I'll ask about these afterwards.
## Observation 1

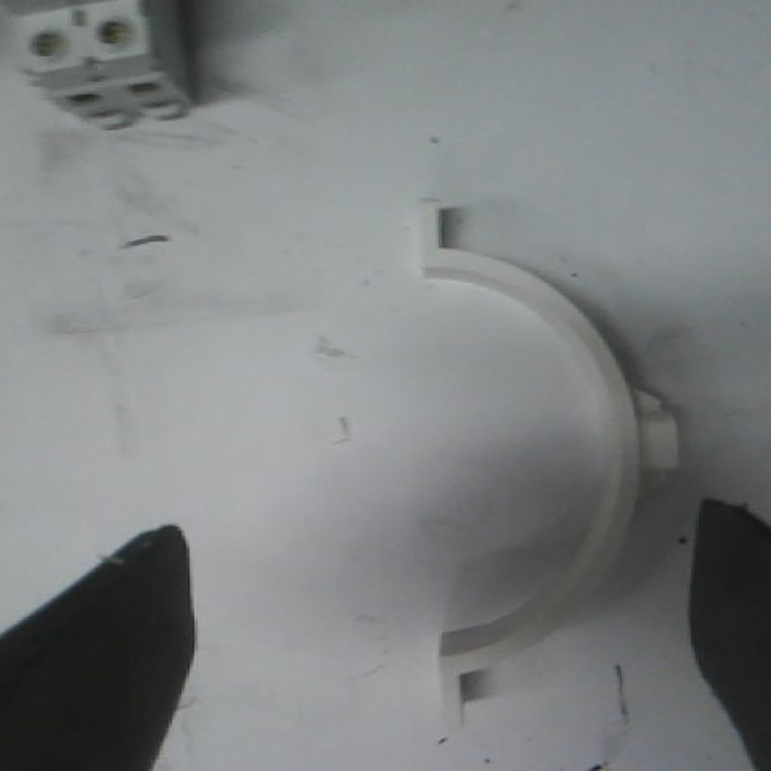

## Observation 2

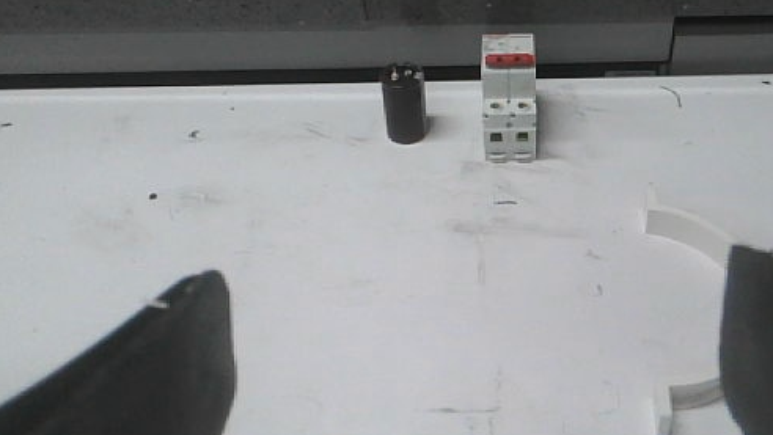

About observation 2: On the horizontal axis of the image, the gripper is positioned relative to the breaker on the left.
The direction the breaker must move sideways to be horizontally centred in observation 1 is right.
